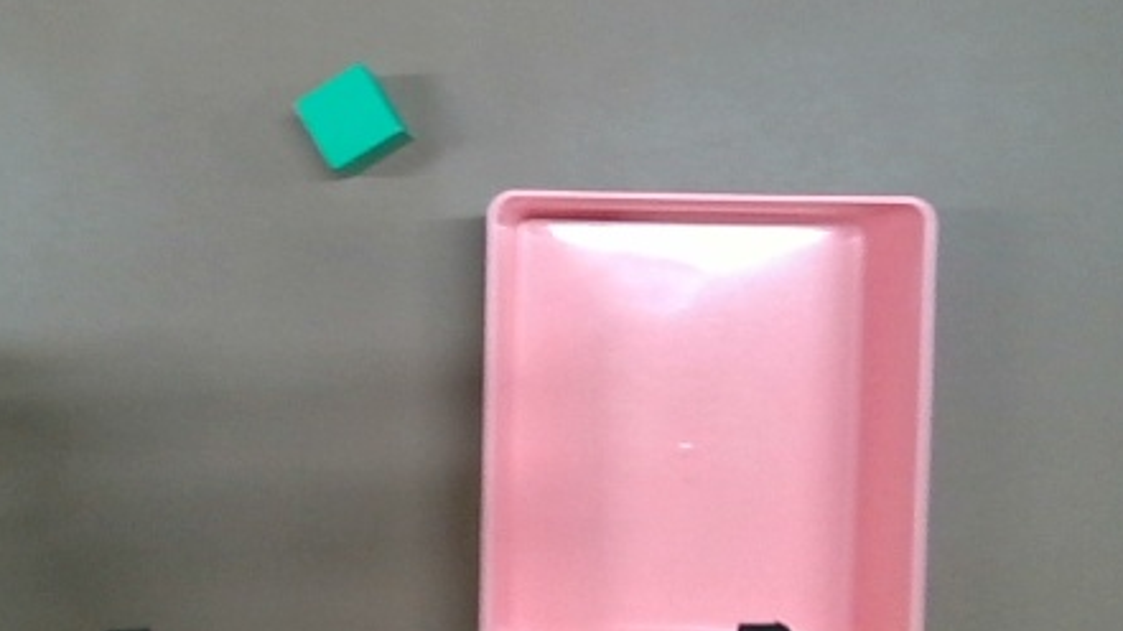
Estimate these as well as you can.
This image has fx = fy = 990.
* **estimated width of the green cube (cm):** 5.3
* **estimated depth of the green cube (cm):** 60.1
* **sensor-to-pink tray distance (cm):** 63.6
